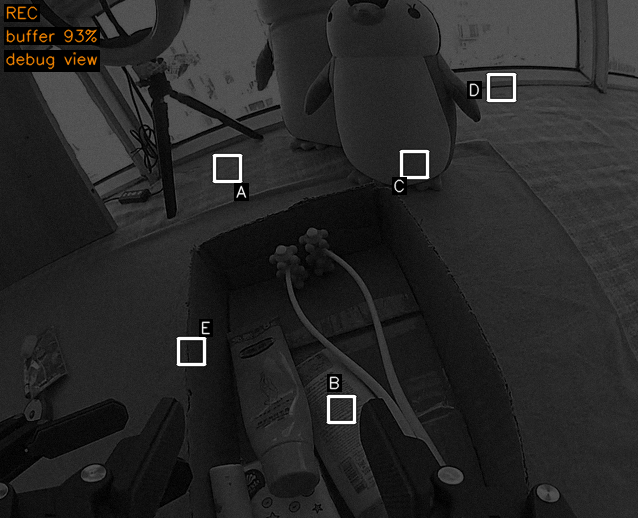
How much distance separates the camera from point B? 19.1 cm.
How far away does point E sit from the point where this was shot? 21.5 cm.
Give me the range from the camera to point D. 53.2 cm.
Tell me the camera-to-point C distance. 33.3 cm.
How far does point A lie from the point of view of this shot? 50.5 cm.
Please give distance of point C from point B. 24.3 cm.
